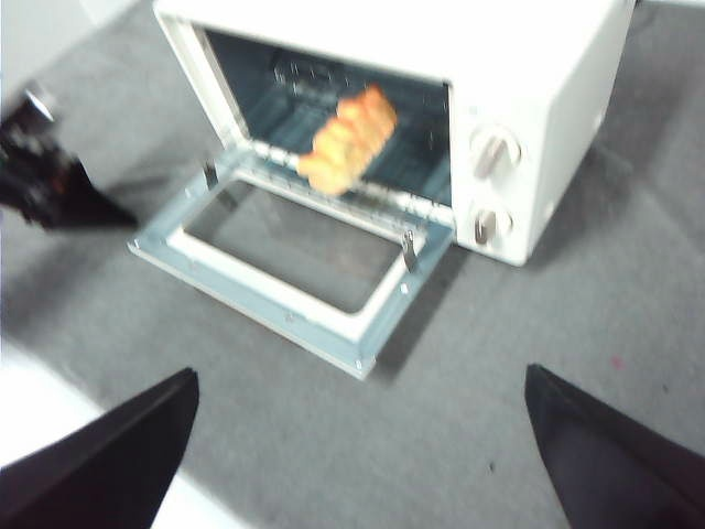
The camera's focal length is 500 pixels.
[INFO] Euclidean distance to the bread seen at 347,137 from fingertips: 33.3 centimeters
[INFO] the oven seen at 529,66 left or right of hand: right
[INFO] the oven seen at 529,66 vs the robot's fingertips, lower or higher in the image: higher
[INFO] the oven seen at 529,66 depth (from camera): 31.5 centimeters
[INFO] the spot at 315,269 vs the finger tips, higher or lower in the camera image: higher
